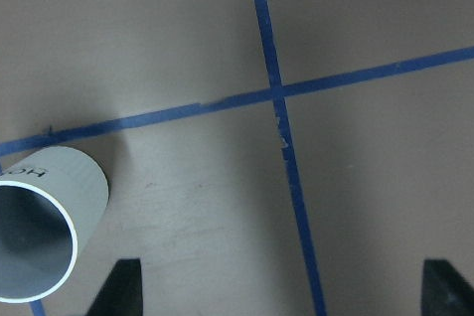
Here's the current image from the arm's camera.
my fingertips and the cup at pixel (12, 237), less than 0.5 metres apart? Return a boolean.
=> true
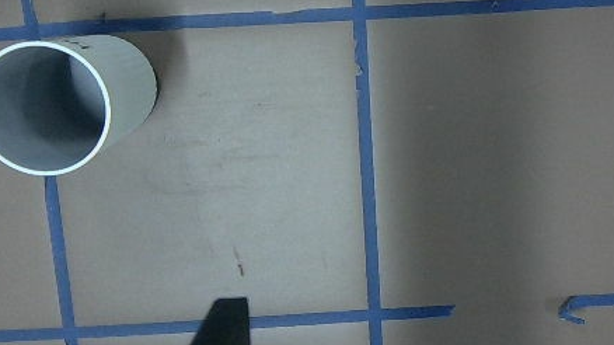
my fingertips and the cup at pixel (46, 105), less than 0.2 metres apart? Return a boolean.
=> false
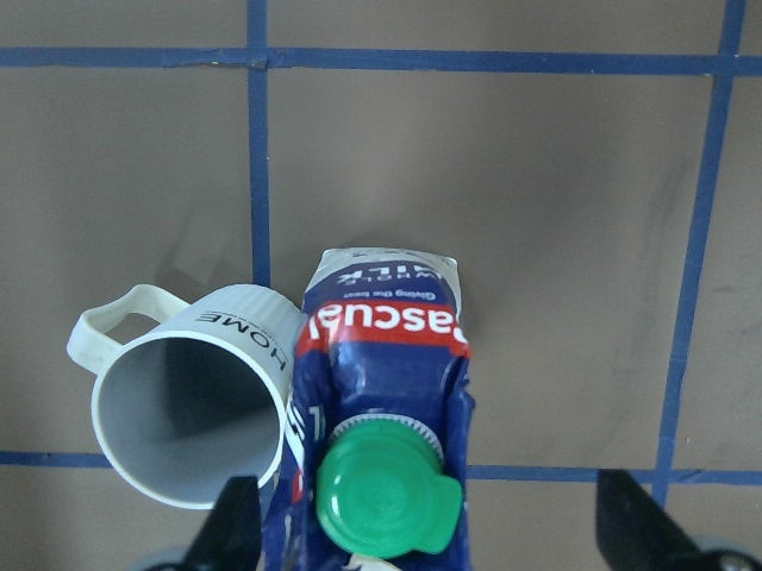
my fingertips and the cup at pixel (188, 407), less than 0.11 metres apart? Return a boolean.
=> false
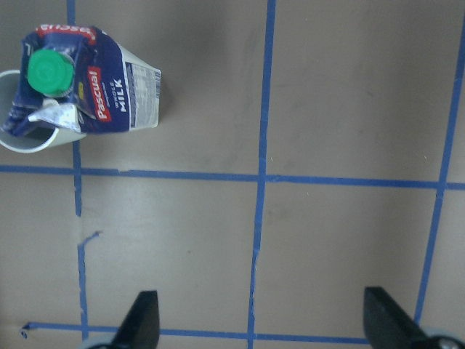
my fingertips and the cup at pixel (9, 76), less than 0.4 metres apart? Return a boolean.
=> true
